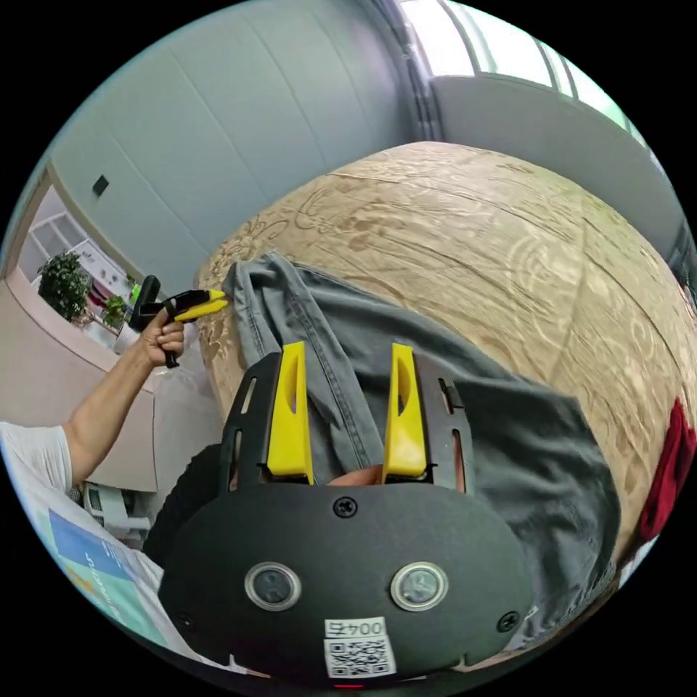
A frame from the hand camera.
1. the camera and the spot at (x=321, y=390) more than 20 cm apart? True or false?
True.
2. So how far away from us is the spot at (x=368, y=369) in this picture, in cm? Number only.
28.6
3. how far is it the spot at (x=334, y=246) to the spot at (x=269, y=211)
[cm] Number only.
51.5
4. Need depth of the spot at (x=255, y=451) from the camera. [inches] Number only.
2.5
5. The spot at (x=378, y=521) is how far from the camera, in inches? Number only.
1.6
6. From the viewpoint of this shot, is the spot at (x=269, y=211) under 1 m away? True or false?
True.
